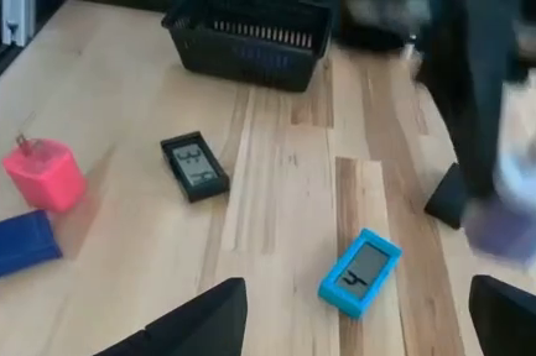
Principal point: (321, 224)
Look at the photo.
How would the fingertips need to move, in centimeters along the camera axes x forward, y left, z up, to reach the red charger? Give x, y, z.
(16.0, 20.6, 5.6)

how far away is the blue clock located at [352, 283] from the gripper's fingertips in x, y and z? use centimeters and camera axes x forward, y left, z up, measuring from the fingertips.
(17.4, -0.6, -2.5)

